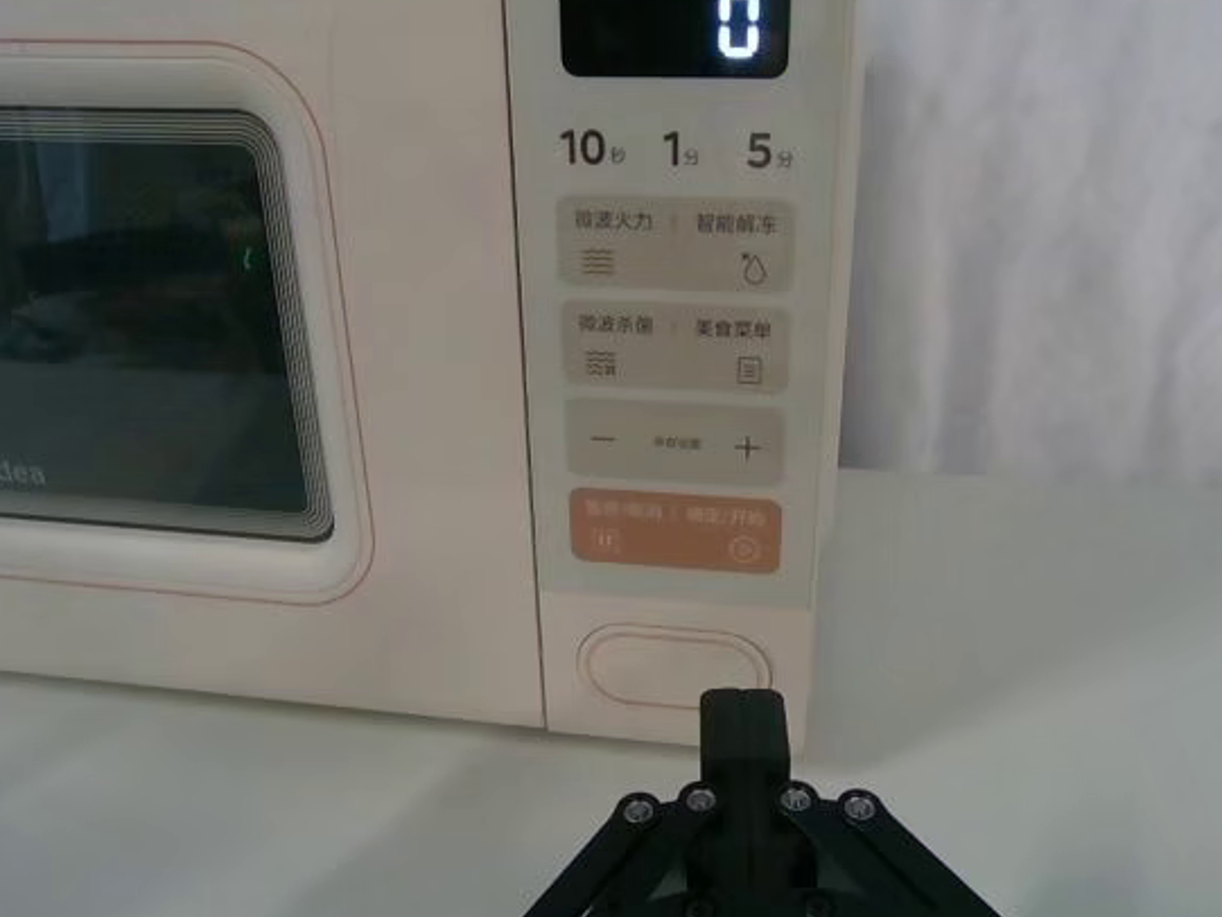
**Question:** I'd like the distance from the camera to the button seen at (x=635, y=665). Answer in a sentence.
**Answer:** The depth is 10.6 in.

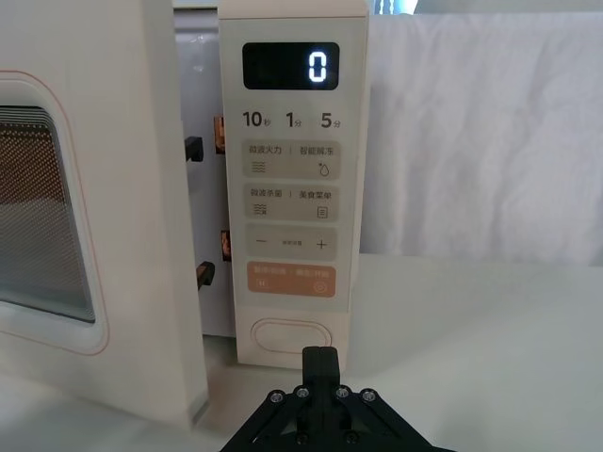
**Question:** I'd like the distance from the camera to the button seen at (x=275, y=334). Answer in a sentence.
**Answer:** The depth is 10.6 in.

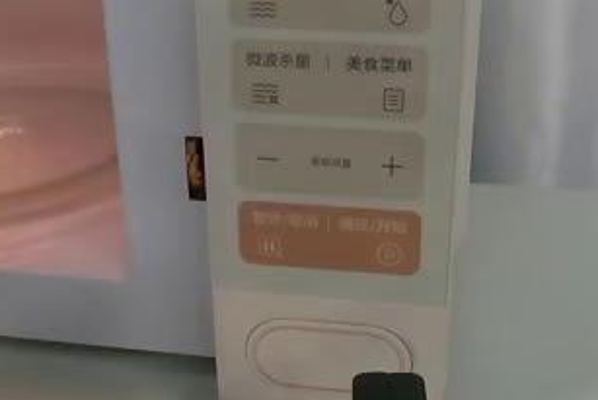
**Question:** I'd like the distance from the camera to the button seen at (x=308, y=160). Answer in a sentence.
**Answer:** The depth is 9.5 in.

